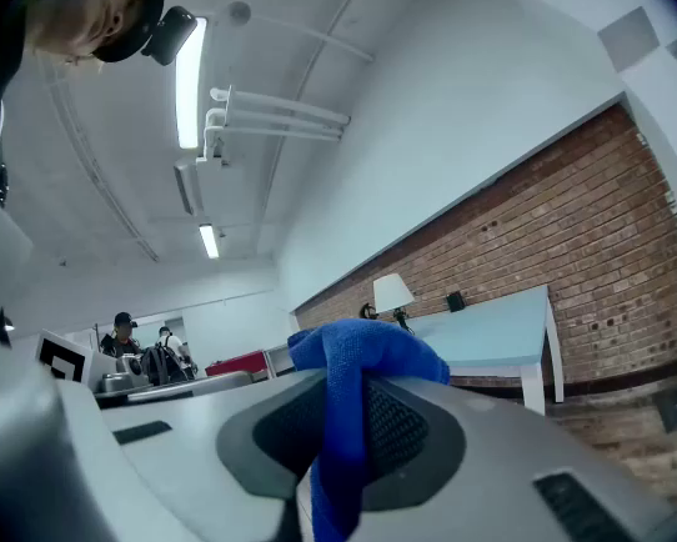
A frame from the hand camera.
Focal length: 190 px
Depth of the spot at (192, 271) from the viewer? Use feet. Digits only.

13.4

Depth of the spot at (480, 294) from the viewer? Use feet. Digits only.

3.6

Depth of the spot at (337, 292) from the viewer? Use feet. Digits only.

8.9

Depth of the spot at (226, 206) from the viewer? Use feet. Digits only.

7.9

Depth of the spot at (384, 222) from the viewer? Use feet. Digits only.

5.2

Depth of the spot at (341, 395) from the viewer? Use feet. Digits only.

0.3

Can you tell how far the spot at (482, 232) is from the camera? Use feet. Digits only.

3.4

